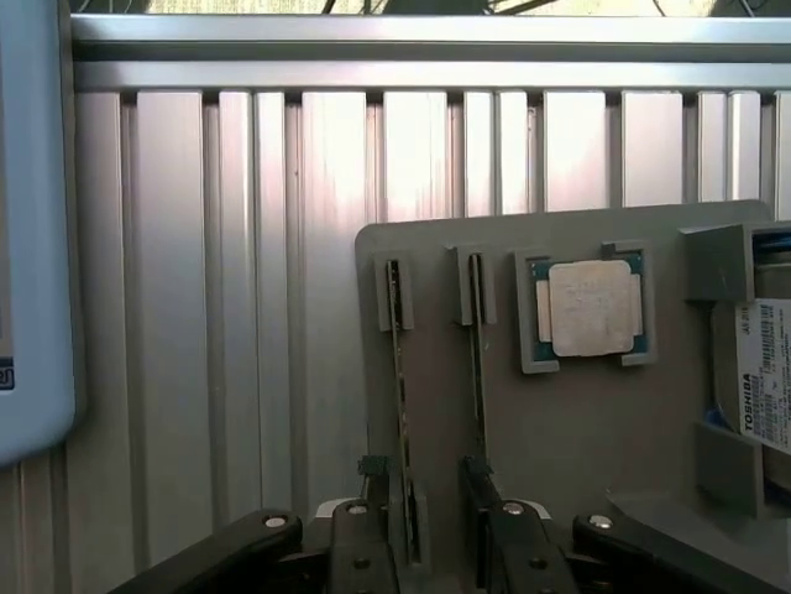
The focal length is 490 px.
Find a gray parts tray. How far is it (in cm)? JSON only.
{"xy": [581, 430], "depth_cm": 23.7}
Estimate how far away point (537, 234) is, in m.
0.235
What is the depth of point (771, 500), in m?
0.205
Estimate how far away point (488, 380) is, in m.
0.235
